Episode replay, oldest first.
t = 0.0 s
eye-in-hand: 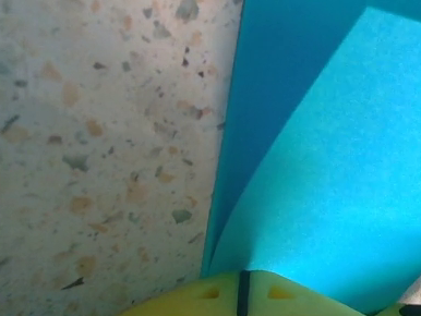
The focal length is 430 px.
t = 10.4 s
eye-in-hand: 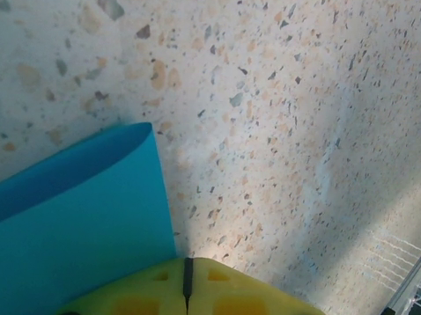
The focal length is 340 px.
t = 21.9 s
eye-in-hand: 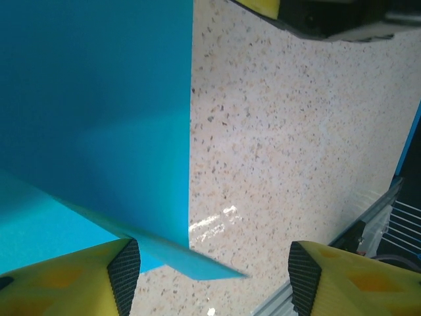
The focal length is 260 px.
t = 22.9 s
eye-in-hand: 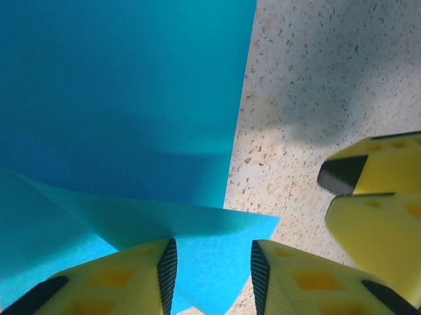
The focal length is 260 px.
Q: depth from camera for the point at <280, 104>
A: about 14.0 cm
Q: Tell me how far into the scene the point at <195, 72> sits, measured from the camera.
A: about 10.2 cm
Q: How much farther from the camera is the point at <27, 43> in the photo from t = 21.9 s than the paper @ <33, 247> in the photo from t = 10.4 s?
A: 2.9 cm
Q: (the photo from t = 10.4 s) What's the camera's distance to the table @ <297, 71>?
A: about 10.1 cm
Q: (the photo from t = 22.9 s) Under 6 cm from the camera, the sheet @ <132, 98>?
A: no
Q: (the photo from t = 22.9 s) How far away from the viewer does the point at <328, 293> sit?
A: about 5.8 cm
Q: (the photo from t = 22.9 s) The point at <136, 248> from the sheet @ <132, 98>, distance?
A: about 5.1 cm
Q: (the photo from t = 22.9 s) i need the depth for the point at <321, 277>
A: about 6.6 cm
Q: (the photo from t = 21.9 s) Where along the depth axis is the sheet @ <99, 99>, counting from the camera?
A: about 10.5 cm
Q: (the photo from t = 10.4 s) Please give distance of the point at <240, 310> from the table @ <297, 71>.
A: about 6.7 cm
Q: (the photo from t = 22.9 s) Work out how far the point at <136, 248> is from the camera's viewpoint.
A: about 8.0 cm
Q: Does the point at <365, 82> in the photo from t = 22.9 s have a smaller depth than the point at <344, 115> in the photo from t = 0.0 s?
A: no
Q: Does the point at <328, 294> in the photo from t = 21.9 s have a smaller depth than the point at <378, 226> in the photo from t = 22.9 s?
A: yes
